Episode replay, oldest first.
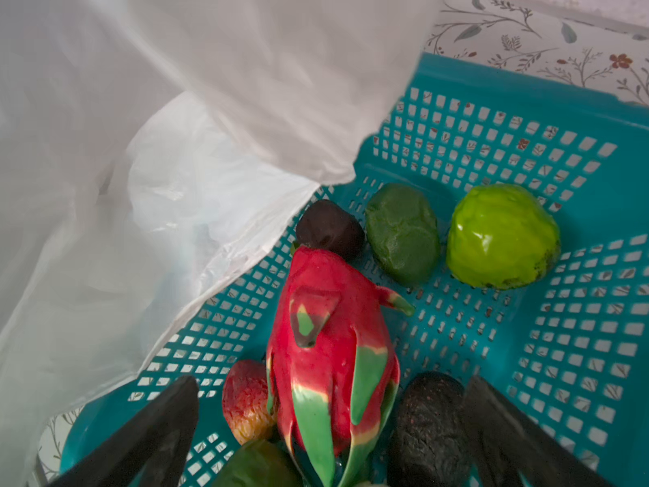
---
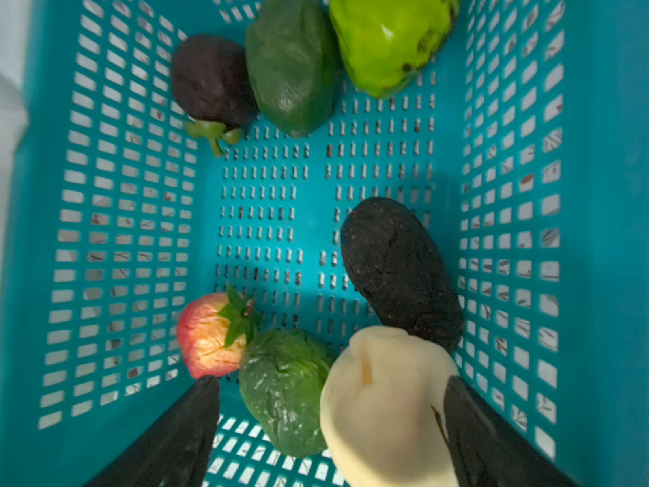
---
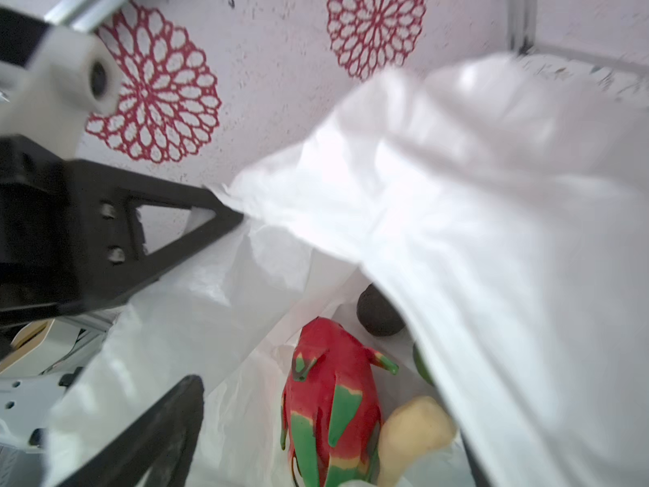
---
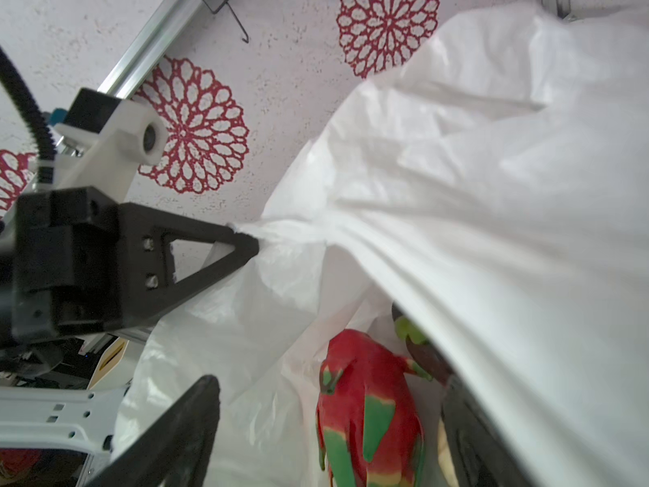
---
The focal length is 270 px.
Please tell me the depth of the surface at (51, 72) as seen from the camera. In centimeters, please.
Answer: Roughly 38.1 cm
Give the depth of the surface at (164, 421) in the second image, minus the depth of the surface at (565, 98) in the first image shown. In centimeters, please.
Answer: -8.4 cm
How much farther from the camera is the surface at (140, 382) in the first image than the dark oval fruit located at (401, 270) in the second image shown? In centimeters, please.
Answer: 6.1 cm
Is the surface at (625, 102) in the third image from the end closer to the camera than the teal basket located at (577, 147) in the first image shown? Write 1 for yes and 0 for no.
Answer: 1
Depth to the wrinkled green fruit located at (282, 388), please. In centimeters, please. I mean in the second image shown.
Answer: Roughly 14.6 cm
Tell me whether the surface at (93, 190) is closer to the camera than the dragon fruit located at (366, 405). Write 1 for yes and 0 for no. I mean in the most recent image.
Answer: 1
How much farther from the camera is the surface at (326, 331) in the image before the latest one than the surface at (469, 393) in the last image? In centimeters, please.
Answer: 18.1 cm
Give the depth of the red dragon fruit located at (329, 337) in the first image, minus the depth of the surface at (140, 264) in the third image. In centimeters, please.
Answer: 2.4 cm
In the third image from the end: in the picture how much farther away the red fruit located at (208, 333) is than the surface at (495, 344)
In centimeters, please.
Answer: Roughly 5.2 cm
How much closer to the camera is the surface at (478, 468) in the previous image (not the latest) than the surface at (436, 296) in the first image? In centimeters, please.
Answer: 15.6 cm
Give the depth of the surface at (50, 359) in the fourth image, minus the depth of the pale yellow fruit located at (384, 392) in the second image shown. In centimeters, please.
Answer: 4.4 cm
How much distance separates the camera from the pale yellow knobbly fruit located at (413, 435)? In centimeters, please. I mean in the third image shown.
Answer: Roughly 21.4 cm
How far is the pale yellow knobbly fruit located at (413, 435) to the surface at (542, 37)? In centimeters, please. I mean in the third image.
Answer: Roughly 63.2 cm
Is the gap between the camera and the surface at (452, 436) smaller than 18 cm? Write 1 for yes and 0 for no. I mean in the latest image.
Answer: 1
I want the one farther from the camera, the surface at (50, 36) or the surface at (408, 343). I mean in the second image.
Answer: The surface at (50, 36)
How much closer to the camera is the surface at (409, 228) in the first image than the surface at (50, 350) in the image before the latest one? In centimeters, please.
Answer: 44.2 cm
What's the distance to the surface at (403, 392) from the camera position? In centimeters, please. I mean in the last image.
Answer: Roughly 23.7 cm
